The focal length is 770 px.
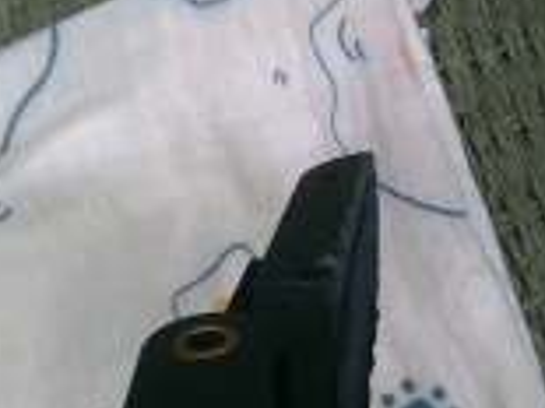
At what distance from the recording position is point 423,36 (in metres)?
0.205

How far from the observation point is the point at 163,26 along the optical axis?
188mm

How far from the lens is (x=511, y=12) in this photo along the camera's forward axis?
0.690ft

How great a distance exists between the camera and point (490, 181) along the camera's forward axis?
20.0 cm

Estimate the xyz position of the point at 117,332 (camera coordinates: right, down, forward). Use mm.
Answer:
(-33, 28, 182)

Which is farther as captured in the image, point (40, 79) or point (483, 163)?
point (483, 163)

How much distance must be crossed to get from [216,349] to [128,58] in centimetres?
12.5

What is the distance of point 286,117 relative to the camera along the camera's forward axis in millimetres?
188

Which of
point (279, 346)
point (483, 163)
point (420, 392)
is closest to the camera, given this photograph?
point (279, 346)

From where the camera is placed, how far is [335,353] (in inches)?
2.96

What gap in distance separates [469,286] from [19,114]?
0.108m

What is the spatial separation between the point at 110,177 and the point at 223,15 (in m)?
0.046

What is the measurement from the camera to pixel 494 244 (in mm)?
180

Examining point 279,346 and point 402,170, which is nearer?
point 279,346

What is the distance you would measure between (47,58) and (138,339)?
0.066 m

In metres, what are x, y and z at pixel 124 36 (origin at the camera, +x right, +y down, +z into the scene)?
(-0.033, -0.039, 0.186)

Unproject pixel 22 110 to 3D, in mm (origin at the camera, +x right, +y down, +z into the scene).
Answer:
(-53, -21, 182)

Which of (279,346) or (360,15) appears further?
(360,15)

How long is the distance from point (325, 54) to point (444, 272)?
61 millimetres

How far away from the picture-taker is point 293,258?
7.8cm

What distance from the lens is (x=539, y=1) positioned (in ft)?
0.692

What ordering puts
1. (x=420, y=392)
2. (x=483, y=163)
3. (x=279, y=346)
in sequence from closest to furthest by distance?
1. (x=279, y=346)
2. (x=420, y=392)
3. (x=483, y=163)
